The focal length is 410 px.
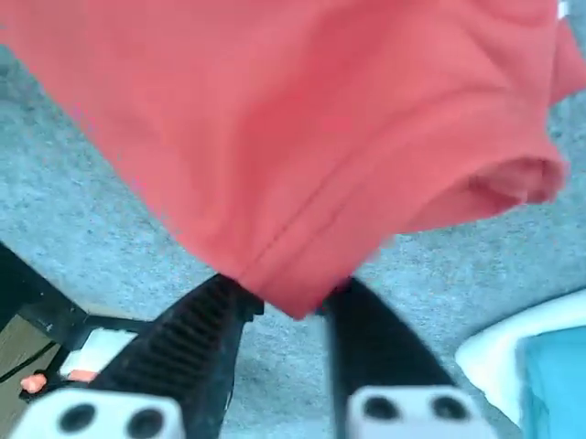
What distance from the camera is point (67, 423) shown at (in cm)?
7.2

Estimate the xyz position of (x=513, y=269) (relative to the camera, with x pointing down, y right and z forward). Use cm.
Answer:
(2.4, 10.1, 18.7)

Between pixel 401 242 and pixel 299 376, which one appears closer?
pixel 401 242

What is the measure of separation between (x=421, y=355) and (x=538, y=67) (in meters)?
0.090

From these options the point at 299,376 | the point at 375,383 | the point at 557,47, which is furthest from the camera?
the point at 299,376

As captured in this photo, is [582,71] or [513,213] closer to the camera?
[582,71]

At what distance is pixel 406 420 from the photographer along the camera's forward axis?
0.242ft

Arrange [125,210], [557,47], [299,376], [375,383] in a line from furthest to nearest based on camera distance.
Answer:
[299,376]
[125,210]
[557,47]
[375,383]

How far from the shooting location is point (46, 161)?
186mm

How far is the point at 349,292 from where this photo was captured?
114mm

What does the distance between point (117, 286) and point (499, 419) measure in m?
0.247

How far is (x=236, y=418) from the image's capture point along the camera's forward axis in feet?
1.012

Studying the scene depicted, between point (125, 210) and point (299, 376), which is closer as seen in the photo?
point (125, 210)

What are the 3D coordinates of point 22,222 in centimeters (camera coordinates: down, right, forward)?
(0.4, -13.5, 21.2)

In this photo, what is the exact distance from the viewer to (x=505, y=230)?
174 millimetres

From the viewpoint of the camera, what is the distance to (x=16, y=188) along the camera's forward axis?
198mm

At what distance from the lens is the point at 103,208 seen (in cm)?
19.8

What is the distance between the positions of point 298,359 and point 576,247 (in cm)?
15.8

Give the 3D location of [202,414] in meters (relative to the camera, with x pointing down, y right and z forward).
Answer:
(0.040, -0.017, 0.083)

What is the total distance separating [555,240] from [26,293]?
27.0 centimetres

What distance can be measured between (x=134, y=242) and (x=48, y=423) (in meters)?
0.147

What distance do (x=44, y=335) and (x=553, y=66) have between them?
0.300 meters

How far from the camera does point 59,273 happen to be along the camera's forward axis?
23.3 cm
